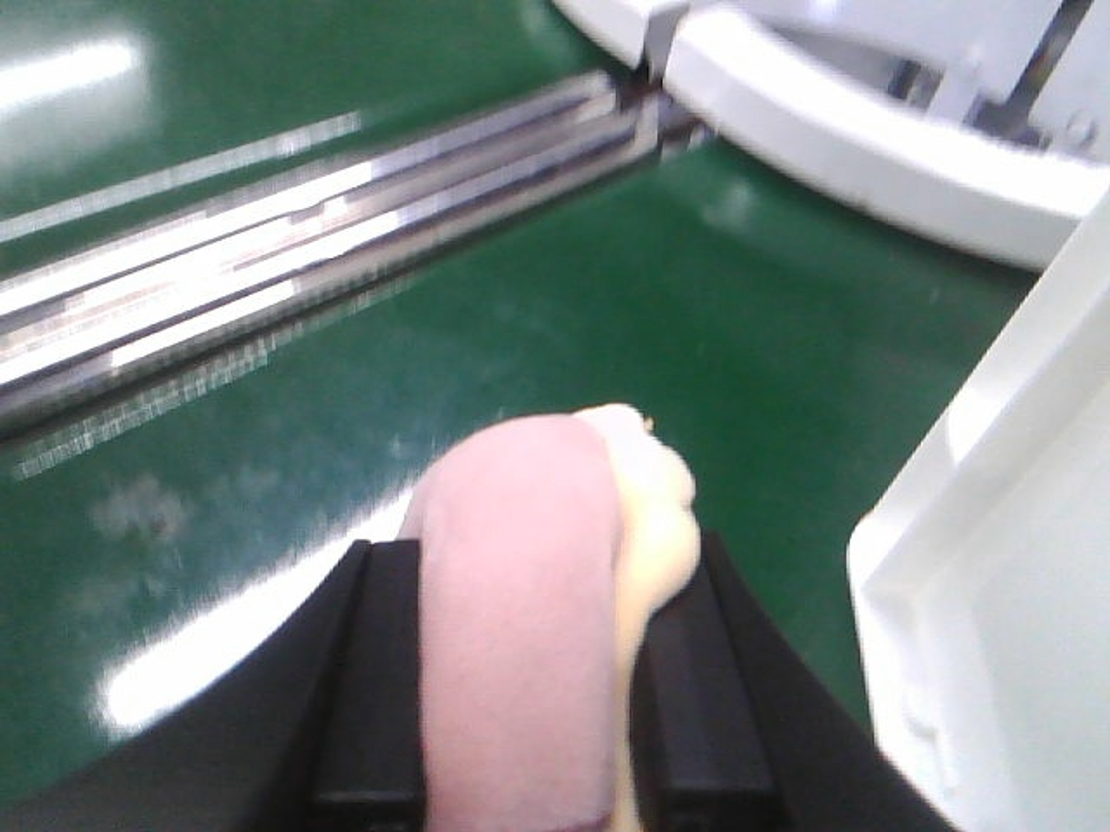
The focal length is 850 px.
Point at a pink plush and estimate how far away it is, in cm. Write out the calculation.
Pixel: (514, 515)
Edges: (420, 624), (613, 624)
Span in pixels = 613 - 420 = 193 px
Real span ≈ 2.1 cm
Distance from the camera = focal length × real span / span in pixels = 850 × 2.1 / 193 = 9.2 cm
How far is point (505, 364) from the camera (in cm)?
36.7
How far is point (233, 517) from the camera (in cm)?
31.2
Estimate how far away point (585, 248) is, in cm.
41.6
